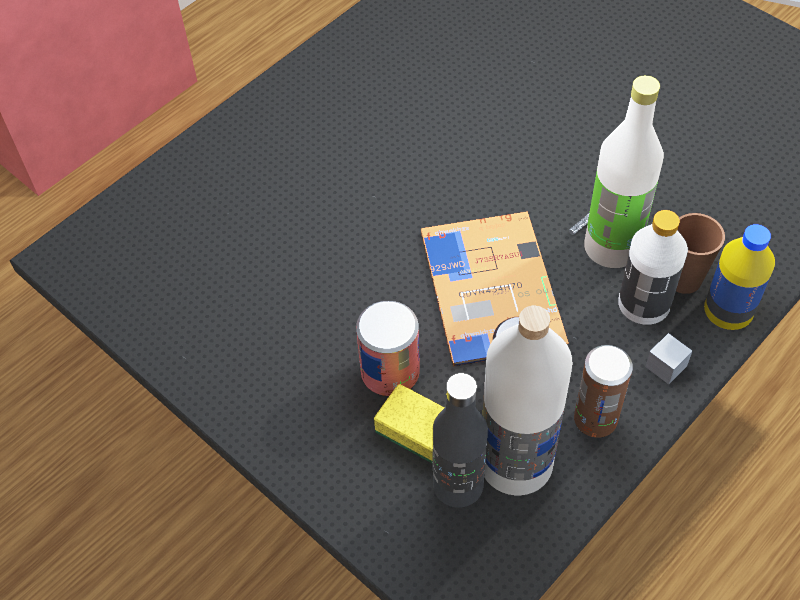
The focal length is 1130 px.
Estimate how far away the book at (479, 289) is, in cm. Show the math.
Physical size ≈ 15.0 cm
Edges: (437, 300), (546, 273)
Apparent size = √((546 − 437)² + (300 − 273)²) = 112 px
Depth = focal length × physical size ÷ apparent size = 1130 × 15.0 ÷ 112 = 151.3 cm
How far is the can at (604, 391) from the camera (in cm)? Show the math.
Physical size ≈ 5.2 cm
Edges: (580, 385), (624, 397)
Apparent size = √((624 − 580)² + (397 − 385)²) = 46 px
Depth = focal length × physical size ÷ apparent size = 1130 × 5.2 ÷ 46 = 127.7 cm
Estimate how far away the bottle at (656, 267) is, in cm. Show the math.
Physical size ≈ 6.6 cm
Edges: (627, 260), (680, 273)
Apparent size = √((680 − 627)² + (273 − 260)²) = 55 px
Depth = focal length × physical size ÷ apparent size = 1130 × 6.6 ÷ 55 = 135.6 cm
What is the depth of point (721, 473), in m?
2.055
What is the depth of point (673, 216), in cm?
133.7
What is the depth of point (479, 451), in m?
1.222
